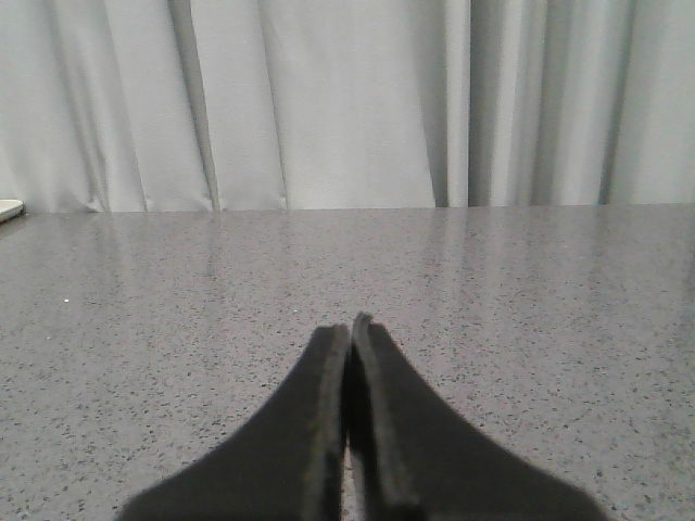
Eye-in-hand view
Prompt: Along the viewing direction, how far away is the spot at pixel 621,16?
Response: Approximately 65.3 centimetres

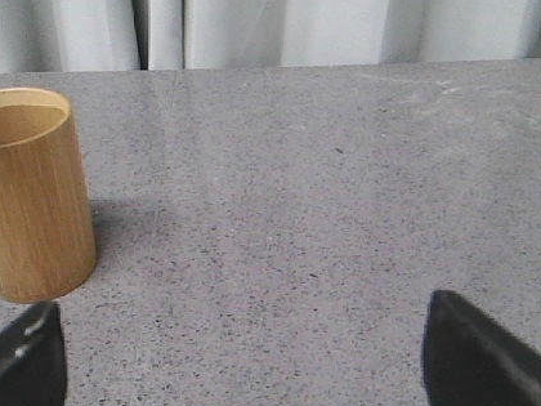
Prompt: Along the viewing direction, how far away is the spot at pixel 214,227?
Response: Approximately 51.2 centimetres

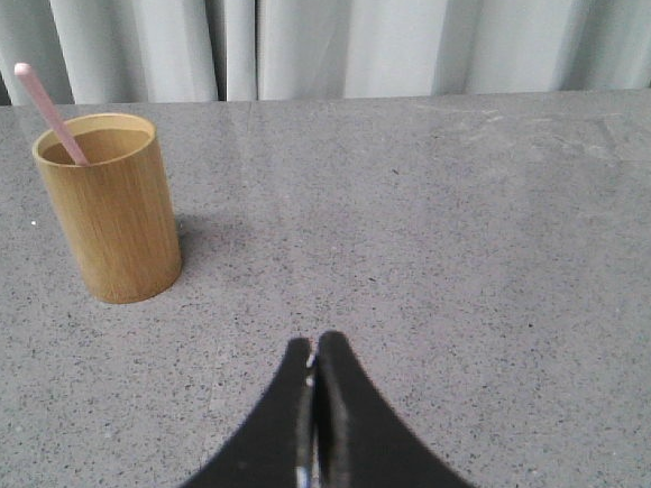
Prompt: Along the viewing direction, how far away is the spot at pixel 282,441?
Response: Approximately 7.6 centimetres

